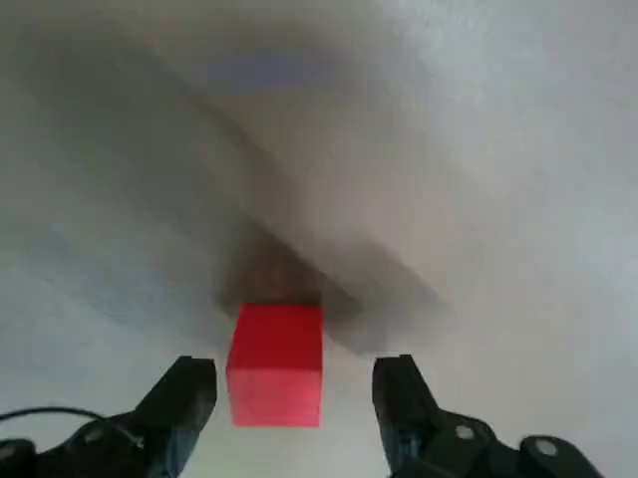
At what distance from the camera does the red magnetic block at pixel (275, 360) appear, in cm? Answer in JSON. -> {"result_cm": 13.6}
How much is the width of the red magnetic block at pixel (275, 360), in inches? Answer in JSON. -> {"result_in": 1.3}
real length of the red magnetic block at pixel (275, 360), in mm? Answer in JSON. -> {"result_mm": 46}
